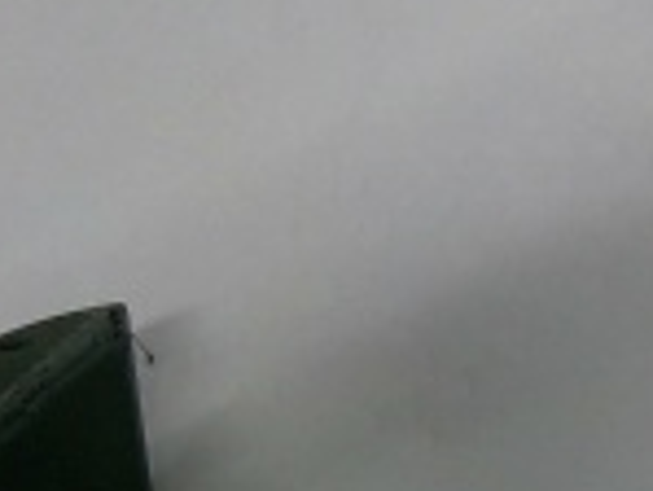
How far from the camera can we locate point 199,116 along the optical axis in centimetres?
11.5

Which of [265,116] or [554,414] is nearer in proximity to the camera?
[554,414]

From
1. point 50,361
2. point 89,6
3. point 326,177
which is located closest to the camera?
point 50,361

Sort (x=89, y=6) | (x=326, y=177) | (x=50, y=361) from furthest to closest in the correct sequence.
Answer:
(x=89, y=6) > (x=326, y=177) > (x=50, y=361)

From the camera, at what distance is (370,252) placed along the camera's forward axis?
102 mm

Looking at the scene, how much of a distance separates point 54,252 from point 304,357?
30mm

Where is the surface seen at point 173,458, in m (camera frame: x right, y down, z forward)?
(-0.014, 0.021, 0.098)

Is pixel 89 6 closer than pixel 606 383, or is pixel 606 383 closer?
pixel 606 383

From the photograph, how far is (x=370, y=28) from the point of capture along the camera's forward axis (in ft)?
0.39

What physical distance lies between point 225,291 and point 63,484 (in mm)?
30

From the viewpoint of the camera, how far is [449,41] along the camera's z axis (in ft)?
0.38

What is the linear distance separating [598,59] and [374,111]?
2.7cm

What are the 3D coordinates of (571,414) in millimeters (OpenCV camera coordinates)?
(25, 17, 92)

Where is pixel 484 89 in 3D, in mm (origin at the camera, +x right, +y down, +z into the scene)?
(19, -18, 110)

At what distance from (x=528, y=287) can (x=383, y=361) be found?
1.7 centimetres

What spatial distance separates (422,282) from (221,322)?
0.83 inches

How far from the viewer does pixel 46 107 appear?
0.12 meters

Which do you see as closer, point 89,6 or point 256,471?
point 256,471

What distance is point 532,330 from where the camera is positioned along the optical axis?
95 mm

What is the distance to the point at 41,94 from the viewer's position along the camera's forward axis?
0.12 m

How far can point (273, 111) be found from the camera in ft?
0.37

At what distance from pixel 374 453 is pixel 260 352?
1.6cm

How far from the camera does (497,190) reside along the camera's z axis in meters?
0.10
